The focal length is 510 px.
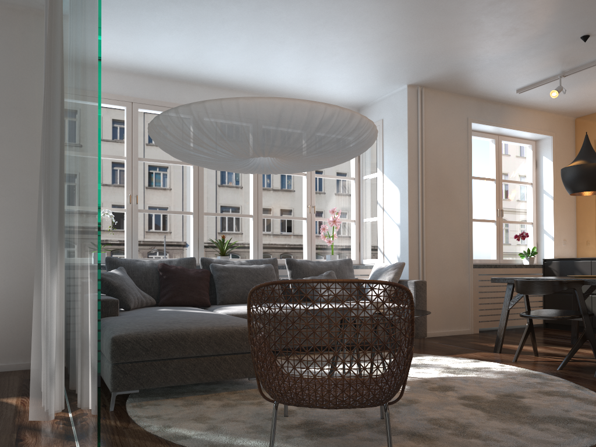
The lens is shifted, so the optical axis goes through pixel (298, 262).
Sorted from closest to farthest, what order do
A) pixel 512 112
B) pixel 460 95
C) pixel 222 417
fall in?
pixel 222 417 → pixel 460 95 → pixel 512 112

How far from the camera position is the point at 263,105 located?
104 inches

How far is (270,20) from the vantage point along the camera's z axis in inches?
165

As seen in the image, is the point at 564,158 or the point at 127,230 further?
the point at 564,158

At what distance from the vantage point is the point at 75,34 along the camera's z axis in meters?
2.44

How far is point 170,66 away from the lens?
5.13 metres

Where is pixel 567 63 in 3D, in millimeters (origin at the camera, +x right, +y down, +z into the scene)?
(2659, -1967, 5085)

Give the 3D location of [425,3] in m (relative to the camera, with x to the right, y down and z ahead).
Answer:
(0.98, -1.98, 3.94)

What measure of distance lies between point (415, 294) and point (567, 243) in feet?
10.3

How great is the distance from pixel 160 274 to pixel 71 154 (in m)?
2.05

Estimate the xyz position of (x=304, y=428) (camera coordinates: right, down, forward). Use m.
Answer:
(0.03, 0.78, 2.42)

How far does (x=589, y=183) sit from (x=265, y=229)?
169 ft

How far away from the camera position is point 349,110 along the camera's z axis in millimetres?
2840

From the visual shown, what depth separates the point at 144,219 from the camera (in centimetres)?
5763

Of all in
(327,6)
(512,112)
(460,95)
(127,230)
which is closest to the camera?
(327,6)

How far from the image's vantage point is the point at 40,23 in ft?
13.2

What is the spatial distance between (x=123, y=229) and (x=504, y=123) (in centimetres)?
5571

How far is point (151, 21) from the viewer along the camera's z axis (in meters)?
4.21

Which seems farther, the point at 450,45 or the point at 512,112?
the point at 512,112

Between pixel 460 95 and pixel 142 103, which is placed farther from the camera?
pixel 460 95

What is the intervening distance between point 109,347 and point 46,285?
524mm

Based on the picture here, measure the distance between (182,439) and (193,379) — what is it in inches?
27.9

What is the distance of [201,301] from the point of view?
459 cm
